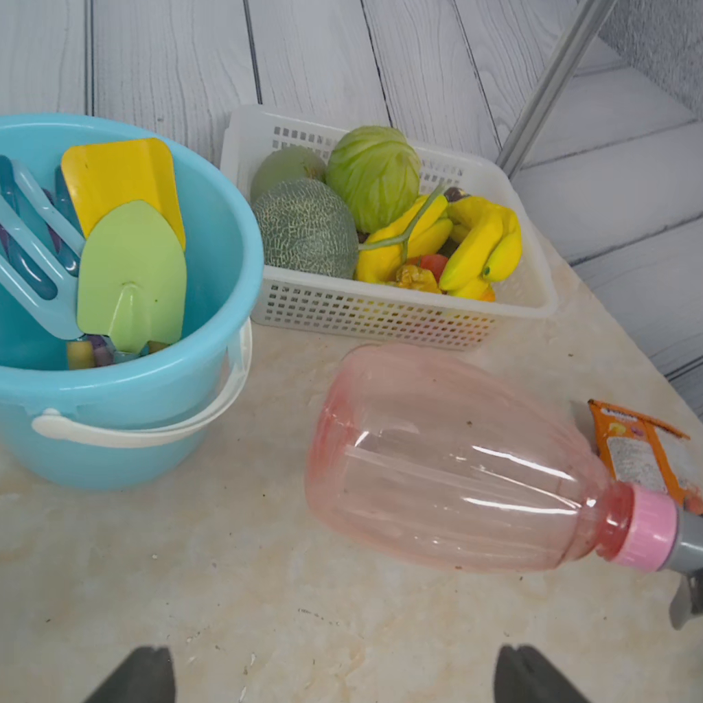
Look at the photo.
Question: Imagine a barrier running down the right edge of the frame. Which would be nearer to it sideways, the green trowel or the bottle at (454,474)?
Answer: the bottle

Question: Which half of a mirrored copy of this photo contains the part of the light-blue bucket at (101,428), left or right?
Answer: right

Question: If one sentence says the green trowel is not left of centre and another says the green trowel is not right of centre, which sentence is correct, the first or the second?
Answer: the second

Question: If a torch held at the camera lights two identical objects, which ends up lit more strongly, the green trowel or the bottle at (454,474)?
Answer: the bottle

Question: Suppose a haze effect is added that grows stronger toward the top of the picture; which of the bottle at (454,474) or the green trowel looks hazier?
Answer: the green trowel

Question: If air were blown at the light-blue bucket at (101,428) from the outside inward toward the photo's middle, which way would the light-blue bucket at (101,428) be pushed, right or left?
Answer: right

